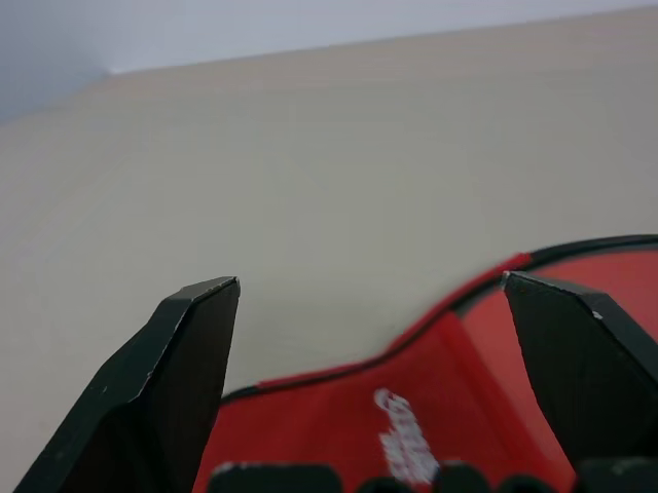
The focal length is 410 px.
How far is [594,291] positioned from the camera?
78 millimetres

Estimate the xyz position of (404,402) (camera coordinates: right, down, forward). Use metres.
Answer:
(0.031, 0.062, 0.159)

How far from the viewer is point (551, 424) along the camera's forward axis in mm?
83

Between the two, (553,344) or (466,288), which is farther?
(466,288)

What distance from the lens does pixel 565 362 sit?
0.08 metres

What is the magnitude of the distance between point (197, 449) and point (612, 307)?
80mm

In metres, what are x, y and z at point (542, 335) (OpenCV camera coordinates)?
(0.047, 0.020, 0.087)

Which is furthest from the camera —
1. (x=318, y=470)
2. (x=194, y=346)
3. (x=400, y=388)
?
(x=400, y=388)

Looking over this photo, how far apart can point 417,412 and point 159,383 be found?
115mm

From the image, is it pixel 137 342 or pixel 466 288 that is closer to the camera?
pixel 137 342

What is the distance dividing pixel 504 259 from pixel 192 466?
189mm

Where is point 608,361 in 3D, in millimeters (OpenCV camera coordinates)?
(47, 19, 67)

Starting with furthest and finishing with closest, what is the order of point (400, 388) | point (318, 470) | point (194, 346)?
1. point (400, 388)
2. point (194, 346)
3. point (318, 470)

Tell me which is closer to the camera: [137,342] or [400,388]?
[137,342]

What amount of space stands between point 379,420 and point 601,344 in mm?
92

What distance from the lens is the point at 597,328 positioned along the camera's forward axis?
0.227ft

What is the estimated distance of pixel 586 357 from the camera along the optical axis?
7.2 cm

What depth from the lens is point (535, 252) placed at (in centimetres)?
21.6

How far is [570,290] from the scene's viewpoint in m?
0.08

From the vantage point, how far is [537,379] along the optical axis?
8.9cm

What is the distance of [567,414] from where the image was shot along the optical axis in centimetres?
7.8

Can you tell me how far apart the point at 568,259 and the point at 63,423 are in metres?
0.22
